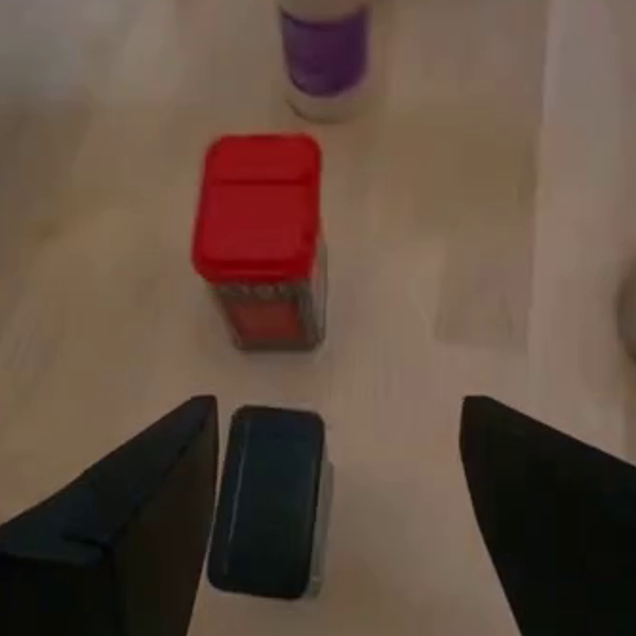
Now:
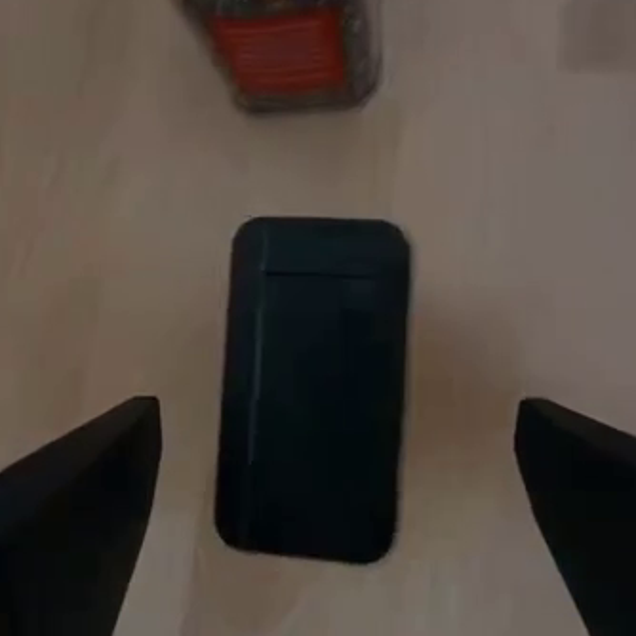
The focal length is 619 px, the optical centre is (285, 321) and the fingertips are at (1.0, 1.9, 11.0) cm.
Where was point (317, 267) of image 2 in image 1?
[277, 431]
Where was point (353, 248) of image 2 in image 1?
[296, 424]
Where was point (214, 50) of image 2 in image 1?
[226, 315]
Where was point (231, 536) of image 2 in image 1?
[216, 578]
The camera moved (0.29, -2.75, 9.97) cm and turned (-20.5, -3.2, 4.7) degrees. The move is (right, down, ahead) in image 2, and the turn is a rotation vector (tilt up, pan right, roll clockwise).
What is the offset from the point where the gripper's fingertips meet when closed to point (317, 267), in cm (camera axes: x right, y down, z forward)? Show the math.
Same point in image 1: (277, 431)
Lens distortion: small
Corrected for the turn = (277, 431) rotated by (20.5, 3.2, -4.7) degrees = (312, 206)
Shift in y = 206 − 267 = -61 px
Pixels from centre = 206 − 321 = -115 px
Depth = (focal length × move down − pixels from centre × move ahead) ÷ shift = (619 × (-2.75) − (-115) × 9.97) ÷ (-61) = (-1702.25 − (-1146.55)) ÷ (-61) = -555.7 ÷ (-61) = 9.1 cm
Right of the camera = (x − centre x) × depth ÷ focal length = (317 − 285) × 9.1 ÷ 619 = 0.5 cm
Down from the camera = (y − centre y) × depth ÷ focal length = (267 − 321) × 9.1 ÷ 619 = -0.8 cm
Offset = (right, down, depth) − fingertips = (0.5, -0.8, 9.1) − (1.0, 1.9, 11.0) = (-0.5, -2.7, -1.9) cm
Between the fingers? no
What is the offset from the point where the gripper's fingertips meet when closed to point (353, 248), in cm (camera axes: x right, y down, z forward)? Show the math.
Same point in image 1: (296, 424)
Lens distortion: small
Corrected for the turn = (296, 424) rotated by (20.5, 3.2, -4.7) degrees = (330, 198)
Shift in y = 198 − 248 = -50 px
Pixels from centre = 198 − 321 = -123 px
Depth = (focal length × move down − pixels from centre × move ahead) ÷ shift = (619 × (-2.75) − (-123) × 9.97) ÷ (-50) = (-1702.25 − (-1226.31)) ÷ (-50) = -475.94 ÷ (-50) = 9.5 cm
Right of the camera = (x − centre x) × depth ÷ focal length = (353 − 285) × 9.5 ÷ 619 = 1.0 cm
Down from the camera = (y − centre y) × depth ÷ focal length = (248 − 321) × 9.5 ÷ 619 = -1.1 cm
Offset = (right, down, depth) − fingertips = (1.0, -1.1, 9.5) − (1.0, 1.9, 11.0) = (0.0, -3.0, -1.5) cm
Between the fingers? no
